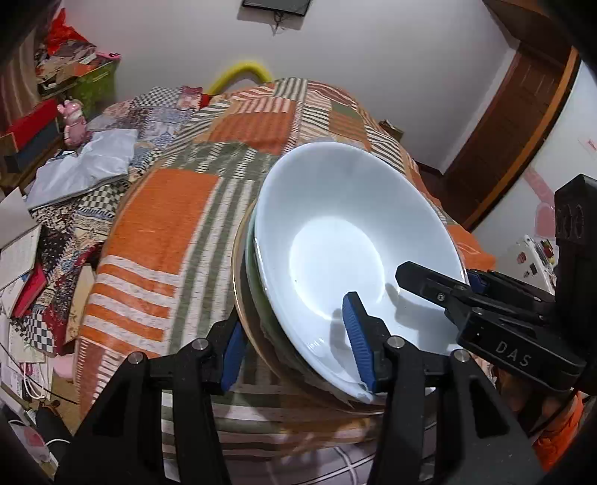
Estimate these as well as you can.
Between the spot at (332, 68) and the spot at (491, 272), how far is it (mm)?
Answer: About 1646 millimeters apart.
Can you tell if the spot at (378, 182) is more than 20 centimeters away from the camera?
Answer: No.
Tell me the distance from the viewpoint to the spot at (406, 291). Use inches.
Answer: Roughly 6.0 inches.
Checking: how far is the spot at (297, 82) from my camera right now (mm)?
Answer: Close to 662 millimeters.
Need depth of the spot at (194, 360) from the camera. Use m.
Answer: Roughly 0.064 meters from the viewpoint.
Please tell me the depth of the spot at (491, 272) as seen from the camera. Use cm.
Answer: Approximately 14.4 centimeters.
